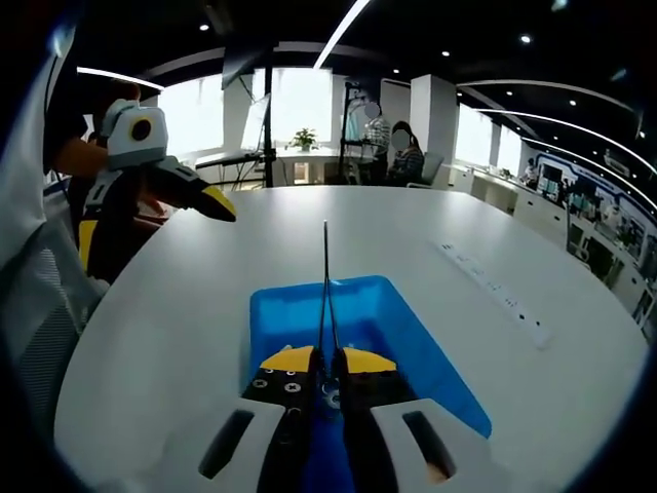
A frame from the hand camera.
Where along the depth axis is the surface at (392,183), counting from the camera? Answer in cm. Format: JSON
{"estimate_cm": 206.2}
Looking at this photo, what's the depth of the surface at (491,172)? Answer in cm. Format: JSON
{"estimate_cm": 380.9}
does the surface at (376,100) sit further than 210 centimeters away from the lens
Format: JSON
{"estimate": false}
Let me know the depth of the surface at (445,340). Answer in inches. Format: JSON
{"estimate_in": 7.4}
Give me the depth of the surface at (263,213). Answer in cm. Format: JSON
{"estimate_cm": 48.1}
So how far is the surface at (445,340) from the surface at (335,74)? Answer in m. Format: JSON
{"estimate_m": 4.761}
